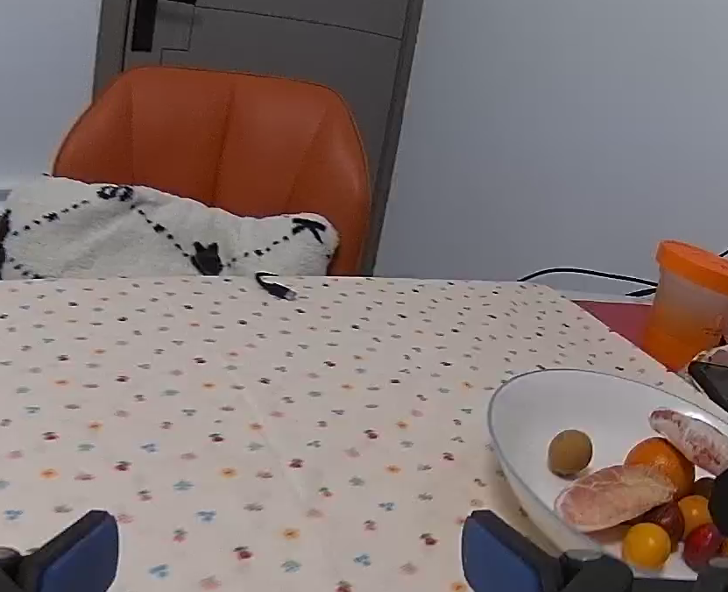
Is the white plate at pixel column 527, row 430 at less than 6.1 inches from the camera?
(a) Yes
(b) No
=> b
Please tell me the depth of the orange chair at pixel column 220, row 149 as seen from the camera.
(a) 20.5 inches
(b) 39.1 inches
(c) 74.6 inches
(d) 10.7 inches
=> b
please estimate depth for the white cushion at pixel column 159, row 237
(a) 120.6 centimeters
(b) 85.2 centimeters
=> b
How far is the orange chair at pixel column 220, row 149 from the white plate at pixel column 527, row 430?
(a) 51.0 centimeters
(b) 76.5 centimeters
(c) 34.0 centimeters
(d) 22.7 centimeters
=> b
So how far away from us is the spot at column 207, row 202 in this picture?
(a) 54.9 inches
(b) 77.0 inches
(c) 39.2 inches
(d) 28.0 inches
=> c
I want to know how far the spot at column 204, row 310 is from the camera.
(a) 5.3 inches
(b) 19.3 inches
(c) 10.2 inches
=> b
